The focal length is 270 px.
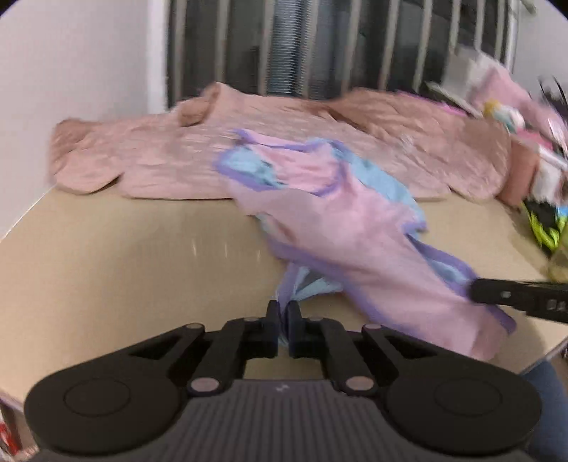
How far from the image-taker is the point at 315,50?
704mm

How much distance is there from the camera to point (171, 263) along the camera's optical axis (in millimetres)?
221

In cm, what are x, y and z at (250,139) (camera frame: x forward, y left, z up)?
(44.0, 5.7, 18.0)

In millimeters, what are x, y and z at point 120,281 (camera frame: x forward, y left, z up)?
(196, 140, -34)

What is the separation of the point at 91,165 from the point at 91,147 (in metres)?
0.090

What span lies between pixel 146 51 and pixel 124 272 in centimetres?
84.7

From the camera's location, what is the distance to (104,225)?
256 mm

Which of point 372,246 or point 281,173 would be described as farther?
point 281,173

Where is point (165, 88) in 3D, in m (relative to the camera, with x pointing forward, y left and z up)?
(0.746, 0.408, 0.533)

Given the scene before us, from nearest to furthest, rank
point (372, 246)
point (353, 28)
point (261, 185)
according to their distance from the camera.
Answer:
point (372, 246) → point (261, 185) → point (353, 28)

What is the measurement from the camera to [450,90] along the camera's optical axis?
25.82 inches

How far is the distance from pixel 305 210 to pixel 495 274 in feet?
0.784

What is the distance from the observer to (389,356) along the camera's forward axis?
0.069 m

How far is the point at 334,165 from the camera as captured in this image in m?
0.368

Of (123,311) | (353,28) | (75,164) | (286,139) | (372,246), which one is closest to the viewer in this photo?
(123,311)

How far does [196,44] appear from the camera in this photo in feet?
2.170

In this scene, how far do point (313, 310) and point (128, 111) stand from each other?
0.783 m

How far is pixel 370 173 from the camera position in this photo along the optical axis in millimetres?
351

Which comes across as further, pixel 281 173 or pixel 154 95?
pixel 154 95

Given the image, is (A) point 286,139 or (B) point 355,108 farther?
(B) point 355,108

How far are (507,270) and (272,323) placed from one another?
12.64 inches

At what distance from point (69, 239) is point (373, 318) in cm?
31.7

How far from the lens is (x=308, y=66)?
687 millimetres
